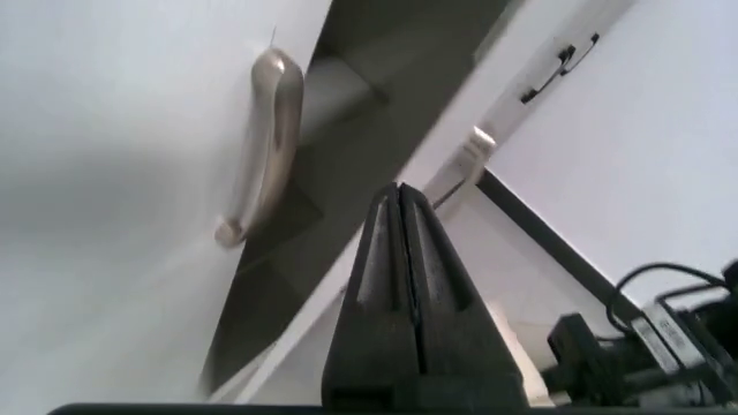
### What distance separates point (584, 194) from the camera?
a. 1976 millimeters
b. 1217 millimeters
b

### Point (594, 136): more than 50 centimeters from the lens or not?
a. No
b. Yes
b

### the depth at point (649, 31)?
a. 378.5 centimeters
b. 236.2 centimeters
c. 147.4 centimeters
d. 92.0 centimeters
d

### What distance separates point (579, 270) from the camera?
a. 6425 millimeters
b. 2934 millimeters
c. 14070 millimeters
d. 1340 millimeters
d

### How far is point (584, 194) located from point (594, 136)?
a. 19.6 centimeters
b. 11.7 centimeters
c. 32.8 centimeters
a

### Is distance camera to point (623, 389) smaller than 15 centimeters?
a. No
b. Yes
a

